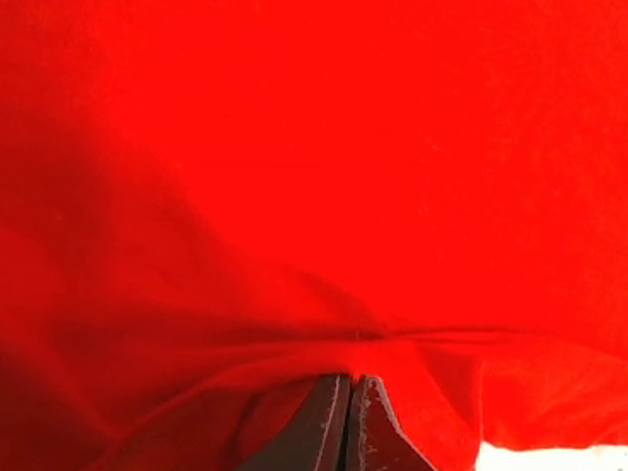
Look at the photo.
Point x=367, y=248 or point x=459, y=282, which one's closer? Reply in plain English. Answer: Point x=367, y=248, it seems.
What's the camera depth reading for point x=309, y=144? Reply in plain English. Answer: Close to 204 mm.
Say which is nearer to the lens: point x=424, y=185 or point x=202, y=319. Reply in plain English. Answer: Pretty sure it's point x=202, y=319.
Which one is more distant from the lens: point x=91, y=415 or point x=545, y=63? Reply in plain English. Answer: Point x=545, y=63 is farther.
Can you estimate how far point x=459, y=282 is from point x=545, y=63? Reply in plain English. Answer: It comes to 99 mm.
